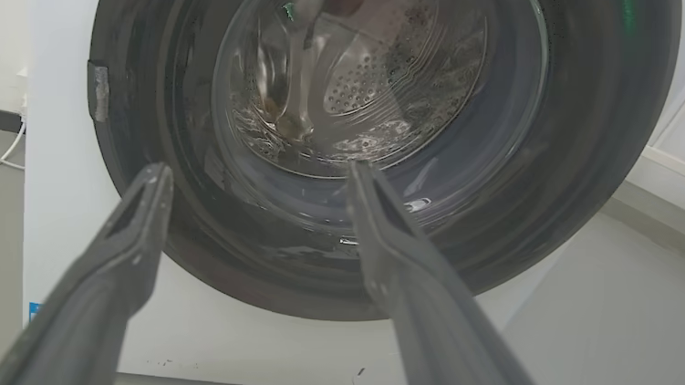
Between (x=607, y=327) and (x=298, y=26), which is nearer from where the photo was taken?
(x=298, y=26)

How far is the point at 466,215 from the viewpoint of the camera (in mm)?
510

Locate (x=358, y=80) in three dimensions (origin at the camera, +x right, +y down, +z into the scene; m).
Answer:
(0.017, -0.119, 0.477)

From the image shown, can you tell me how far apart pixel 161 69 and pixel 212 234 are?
0.178 metres

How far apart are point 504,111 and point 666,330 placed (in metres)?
1.063

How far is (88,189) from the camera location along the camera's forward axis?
417mm

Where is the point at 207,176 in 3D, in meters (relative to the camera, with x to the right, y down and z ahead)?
(-0.132, -0.015, 0.427)

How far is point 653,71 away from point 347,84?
26.8cm

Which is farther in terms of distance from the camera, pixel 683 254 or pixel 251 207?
pixel 683 254

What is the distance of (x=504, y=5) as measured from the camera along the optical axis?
40.2cm

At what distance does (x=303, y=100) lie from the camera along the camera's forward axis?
47.5 centimetres

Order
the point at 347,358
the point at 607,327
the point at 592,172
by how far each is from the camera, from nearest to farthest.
1. the point at 592,172
2. the point at 347,358
3. the point at 607,327

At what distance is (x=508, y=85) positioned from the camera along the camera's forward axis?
0.457m

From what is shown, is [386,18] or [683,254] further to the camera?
[683,254]

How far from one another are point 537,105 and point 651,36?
10.1 cm

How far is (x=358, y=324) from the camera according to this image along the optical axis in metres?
0.614

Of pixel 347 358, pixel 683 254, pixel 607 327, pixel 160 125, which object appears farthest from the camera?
pixel 683 254

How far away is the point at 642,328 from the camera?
1.195 meters

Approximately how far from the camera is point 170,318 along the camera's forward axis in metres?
0.546

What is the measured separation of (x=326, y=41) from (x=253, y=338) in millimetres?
391

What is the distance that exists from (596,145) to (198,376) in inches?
22.00

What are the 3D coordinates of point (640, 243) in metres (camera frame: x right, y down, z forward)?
(0.954, 0.158, 1.603)

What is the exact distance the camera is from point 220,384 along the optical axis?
2.190 ft
